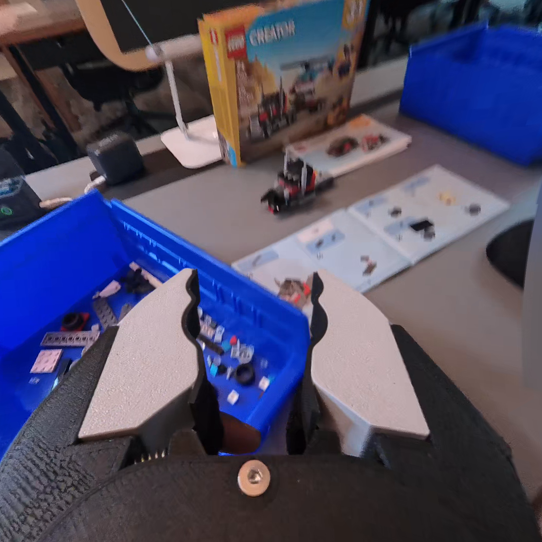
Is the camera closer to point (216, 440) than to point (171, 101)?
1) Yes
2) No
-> 1
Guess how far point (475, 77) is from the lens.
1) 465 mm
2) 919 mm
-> 1
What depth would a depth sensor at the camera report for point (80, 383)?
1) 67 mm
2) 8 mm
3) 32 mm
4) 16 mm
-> 1
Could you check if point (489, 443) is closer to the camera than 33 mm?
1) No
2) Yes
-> 1
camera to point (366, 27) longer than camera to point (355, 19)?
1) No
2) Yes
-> 2
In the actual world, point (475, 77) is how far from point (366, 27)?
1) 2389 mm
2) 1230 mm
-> 1
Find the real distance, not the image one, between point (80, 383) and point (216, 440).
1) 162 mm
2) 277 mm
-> 1
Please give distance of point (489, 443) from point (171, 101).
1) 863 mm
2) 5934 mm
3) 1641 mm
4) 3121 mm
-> 4
